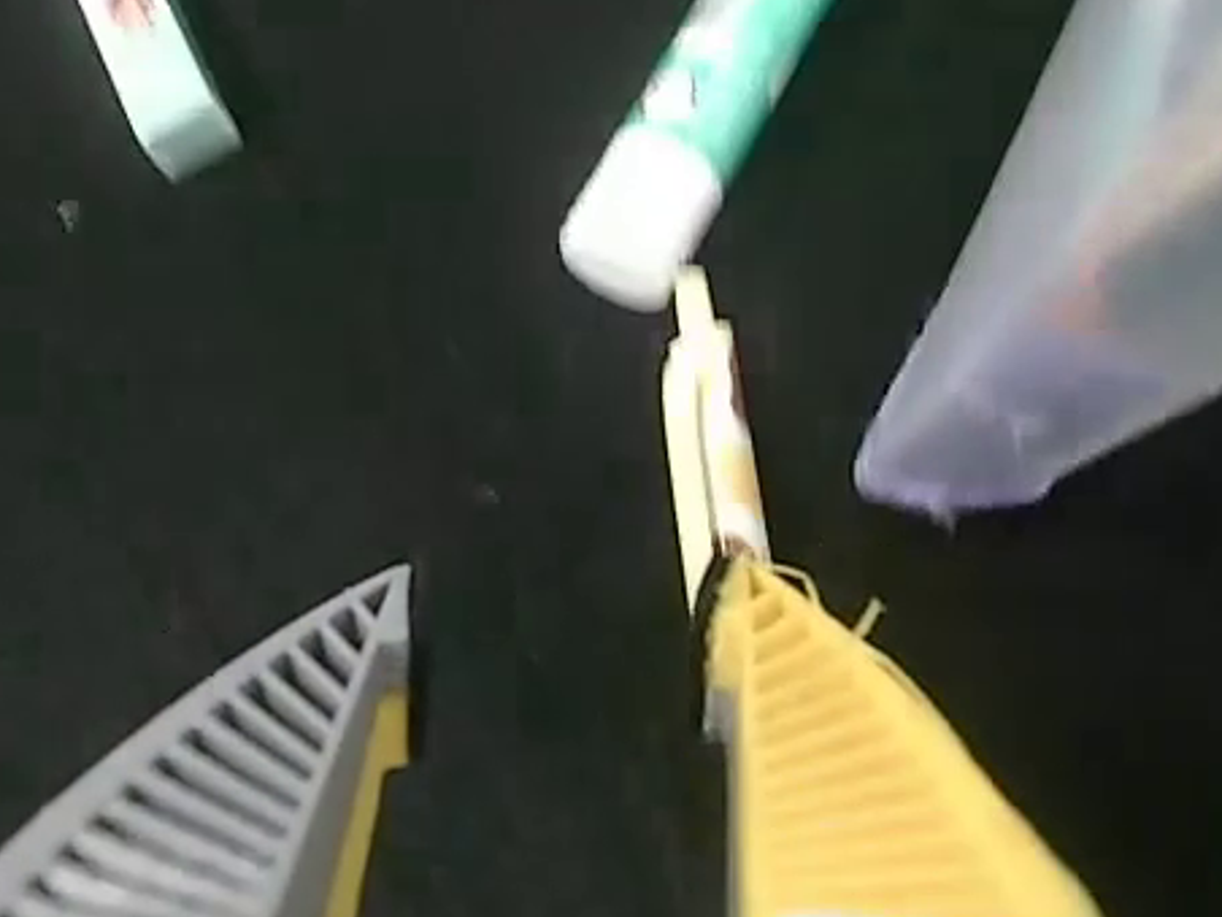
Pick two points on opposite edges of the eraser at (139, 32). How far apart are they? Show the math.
True size ≈ 1.8 cm
Edges: (98, 53), (176, 15)
Size in the image = sqrt((176 - 98)^2 + (53 - 15)^2) = 87 px
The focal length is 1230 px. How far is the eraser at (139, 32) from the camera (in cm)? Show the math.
Distance from the camera = focal length * true size / size in the image = 1230 * 1.8 / 87 = 25.4 cm
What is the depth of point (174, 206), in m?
0.248
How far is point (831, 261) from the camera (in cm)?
21.8
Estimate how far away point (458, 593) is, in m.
0.211
